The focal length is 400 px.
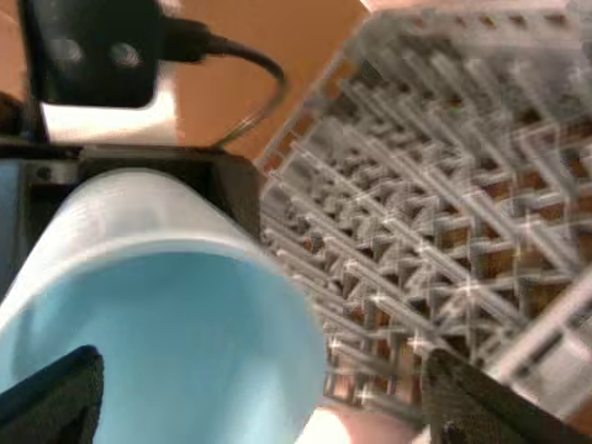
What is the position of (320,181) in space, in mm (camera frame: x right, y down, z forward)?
(36, -62, 626)

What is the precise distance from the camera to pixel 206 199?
17.0cm

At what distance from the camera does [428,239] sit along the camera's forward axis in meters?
0.424

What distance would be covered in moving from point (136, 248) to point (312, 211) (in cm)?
52.1

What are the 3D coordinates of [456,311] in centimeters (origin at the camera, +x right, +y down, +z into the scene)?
(13.8, 7.7, 35.9)

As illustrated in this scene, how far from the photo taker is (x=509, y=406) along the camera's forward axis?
0.226 ft

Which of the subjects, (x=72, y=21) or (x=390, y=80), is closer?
(x=72, y=21)

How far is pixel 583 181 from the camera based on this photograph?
33.7cm

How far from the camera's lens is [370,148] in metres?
0.563

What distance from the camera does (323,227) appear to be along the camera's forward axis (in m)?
0.550

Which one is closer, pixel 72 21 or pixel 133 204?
pixel 133 204

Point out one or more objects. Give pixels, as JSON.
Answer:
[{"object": "cup", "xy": [141, 321]}]

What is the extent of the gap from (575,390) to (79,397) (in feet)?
0.894

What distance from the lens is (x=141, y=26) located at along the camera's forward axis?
5.30 inches

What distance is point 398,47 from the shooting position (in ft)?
1.945

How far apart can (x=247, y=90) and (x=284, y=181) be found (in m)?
0.255

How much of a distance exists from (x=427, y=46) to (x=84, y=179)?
1.670 feet
